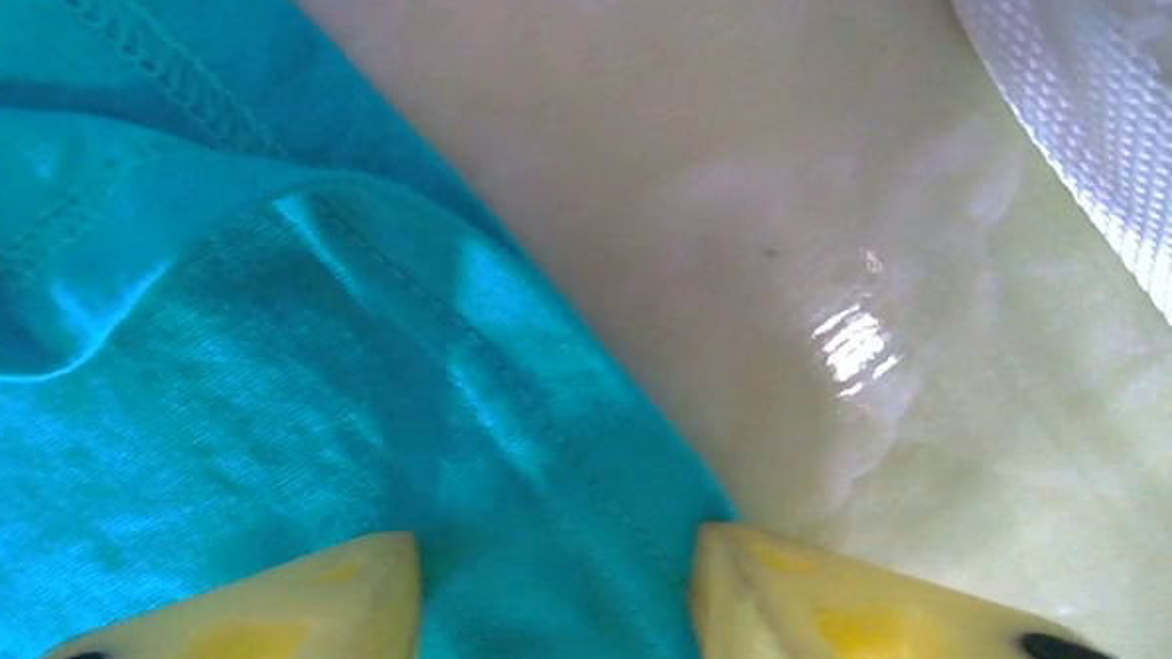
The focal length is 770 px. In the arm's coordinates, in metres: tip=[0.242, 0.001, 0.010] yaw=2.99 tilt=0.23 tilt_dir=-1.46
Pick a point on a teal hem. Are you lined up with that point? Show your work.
Teal hem: pixel (541, 579)
Where the gripper would land: (560, 564)
Error right in the image ≈ -0.002 m
Error up in the image ≈ 0.000 m
Image right, in the arm's axes = (cos(yaw), sin(yaw)) = (cos(2.99), sin(2.99)) = (-0.989, 0.151)
Image up, in the arm's axes = (-sin(yaw), cos(yaw)) = (-0.151, -0.989)
Move = error right * image right + error up * image up = -0.002 * (-0.989, 0.151) + 0.000 * (-0.151, -0.989) = (0.002, 0.000) m
Target = tip + move = (0.242, 0.001) + (0.002, 0.000) = (0.244, 0.001) m
Length of the move = sqrt(0.002^2 + 0.000^2) = 0.002 m
Lined up (within 0.02 m)? 0.002 < 0.02, so yes
